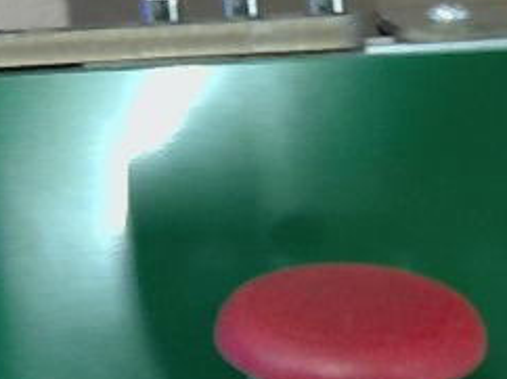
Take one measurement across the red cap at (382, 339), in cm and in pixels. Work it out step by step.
Actual span ≈ 3.9 cm
Endpoints: (216, 339), (485, 339)
Span in pixels = 485 − 216 = 269 px
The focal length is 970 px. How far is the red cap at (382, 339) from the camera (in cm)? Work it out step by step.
Depth = focal length × actual span ÷ span in pixels = 970 × 3.9 ÷ 269 = 14.1 cm
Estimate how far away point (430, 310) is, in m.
0.143
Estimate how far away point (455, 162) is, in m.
0.166
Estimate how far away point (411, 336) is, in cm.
13.6
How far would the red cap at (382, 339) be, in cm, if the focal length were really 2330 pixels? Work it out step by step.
Depth = focal length × actual span ÷ span in pixels = 2330 × 3.9 ÷ 269 = 33.8 cm
